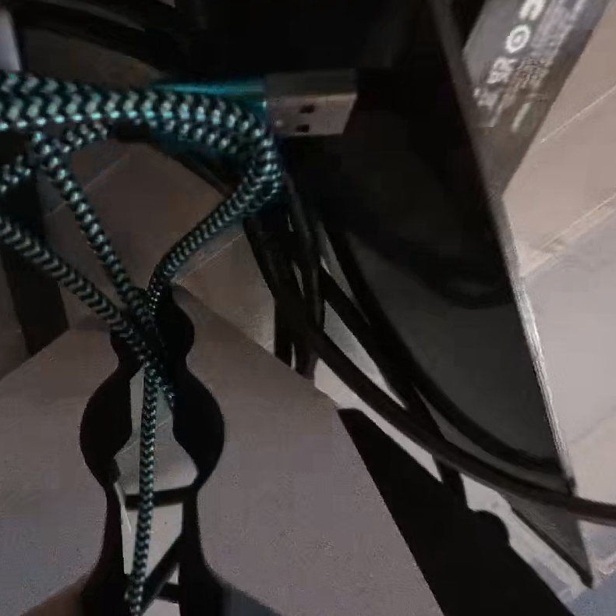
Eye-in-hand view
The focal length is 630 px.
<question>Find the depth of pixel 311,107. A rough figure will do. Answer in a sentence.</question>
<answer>From the viewpoint of this photo, pixel 311,107 is 9cm away.</answer>
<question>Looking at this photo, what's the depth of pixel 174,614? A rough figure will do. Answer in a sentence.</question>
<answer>Pixel 174,614 is at a depth of 20cm.</answer>
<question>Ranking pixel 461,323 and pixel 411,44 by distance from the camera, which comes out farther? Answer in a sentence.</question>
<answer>Given pixel 461,323 and pixel 411,44, the farther one from the lens is pixel 461,323.</answer>
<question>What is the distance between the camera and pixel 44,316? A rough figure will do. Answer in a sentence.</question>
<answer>The range from the camera to pixel 44,316 is 14cm.</answer>
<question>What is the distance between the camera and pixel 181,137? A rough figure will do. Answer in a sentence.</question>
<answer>The scene depth at pixel 181,137 is 9cm.</answer>
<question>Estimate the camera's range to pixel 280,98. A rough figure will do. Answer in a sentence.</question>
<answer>The distance between the lens and pixel 280,98 is 9cm.</answer>
